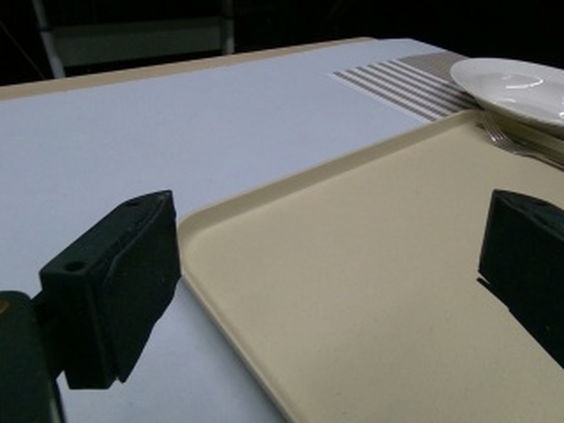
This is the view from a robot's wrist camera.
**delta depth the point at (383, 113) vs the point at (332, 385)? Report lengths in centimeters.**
24.9 cm

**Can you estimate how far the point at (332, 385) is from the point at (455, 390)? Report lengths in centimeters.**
5.8 cm

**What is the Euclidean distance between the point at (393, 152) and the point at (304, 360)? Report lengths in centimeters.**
22.4 cm

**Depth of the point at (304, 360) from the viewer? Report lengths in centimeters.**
18.0 cm

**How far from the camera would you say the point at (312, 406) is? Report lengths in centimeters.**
16.4 cm

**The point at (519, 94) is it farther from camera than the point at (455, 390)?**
yep

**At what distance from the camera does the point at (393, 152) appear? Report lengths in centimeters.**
34.2 cm

